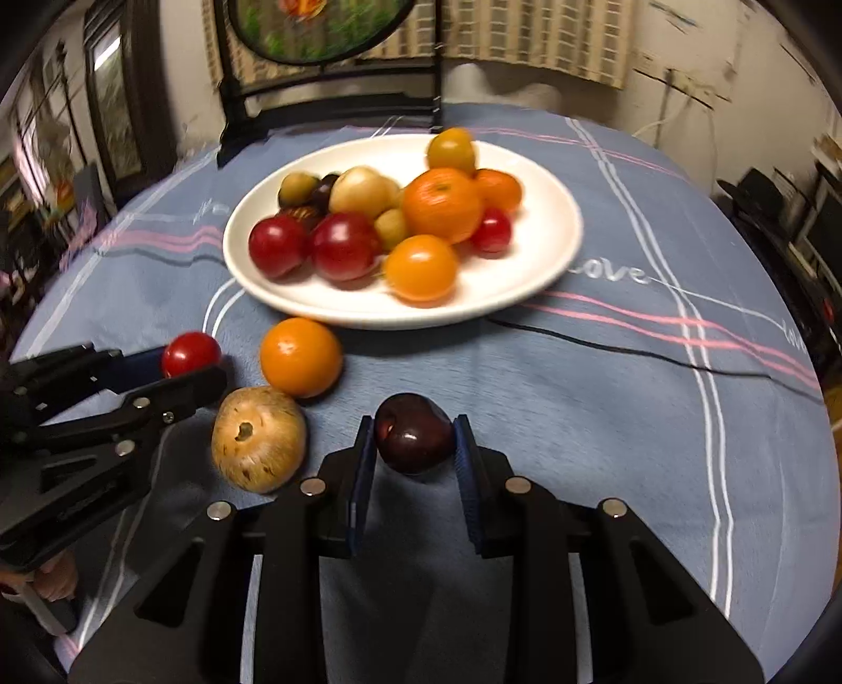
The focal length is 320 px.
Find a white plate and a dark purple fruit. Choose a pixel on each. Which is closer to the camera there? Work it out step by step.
White plate: at (548, 227), depth ≈ 20.6 cm
Dark purple fruit: at (413, 433), depth ≈ 10.3 cm
Depths: 10.3 < 20.6
Closer: dark purple fruit
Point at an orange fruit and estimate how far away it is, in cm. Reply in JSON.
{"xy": [299, 352], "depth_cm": 13.0}
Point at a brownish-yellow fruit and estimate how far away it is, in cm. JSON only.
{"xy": [258, 440], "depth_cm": 11.0}
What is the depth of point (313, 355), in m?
0.132
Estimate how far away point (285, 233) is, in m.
0.167
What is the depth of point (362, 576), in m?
0.100
